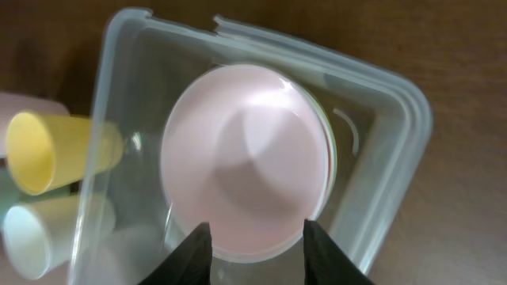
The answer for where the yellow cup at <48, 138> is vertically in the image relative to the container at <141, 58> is down.
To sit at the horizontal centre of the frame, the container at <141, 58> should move right.
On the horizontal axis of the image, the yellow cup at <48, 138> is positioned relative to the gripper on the left.
